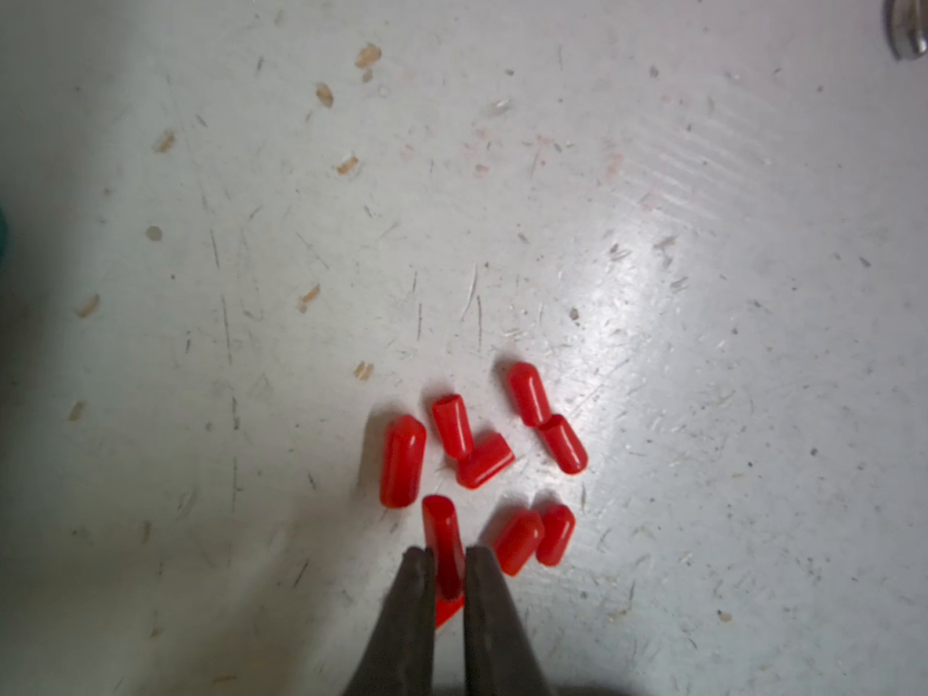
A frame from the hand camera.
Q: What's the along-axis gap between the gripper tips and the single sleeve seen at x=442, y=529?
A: approx. 15 mm
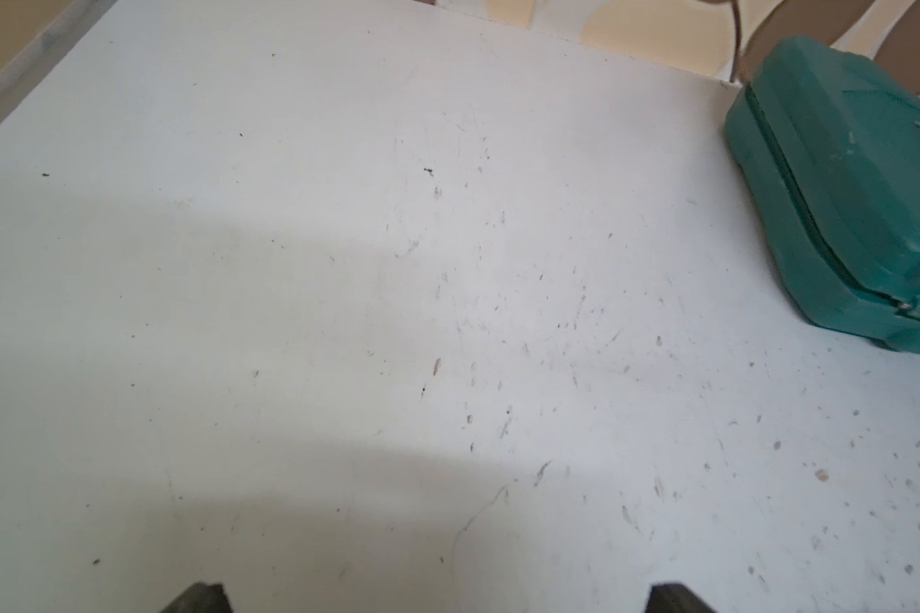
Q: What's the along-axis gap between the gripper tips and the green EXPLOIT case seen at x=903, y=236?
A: approx. 127 mm
